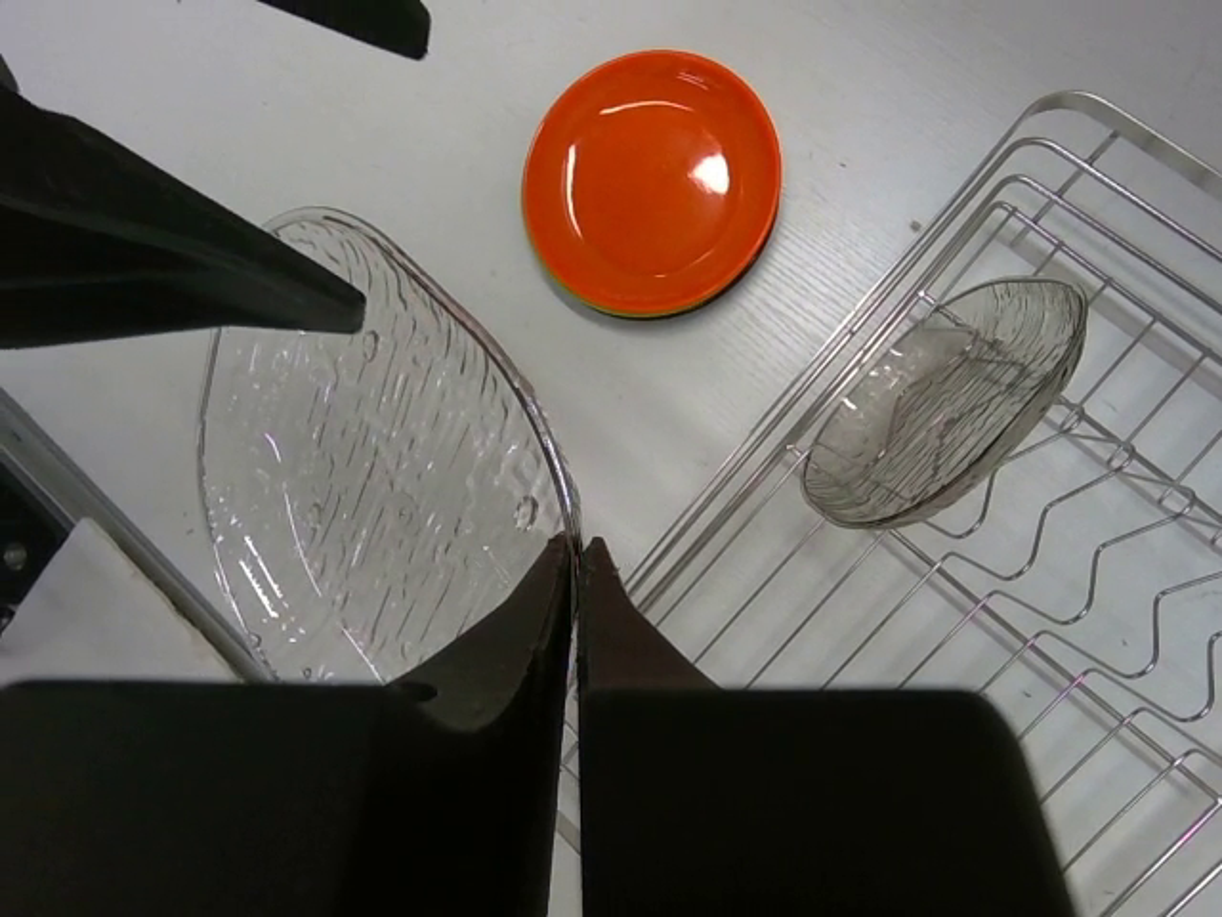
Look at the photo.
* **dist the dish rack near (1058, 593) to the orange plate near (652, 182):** 33 cm.
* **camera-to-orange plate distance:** 44 cm.
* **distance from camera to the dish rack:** 41 cm.
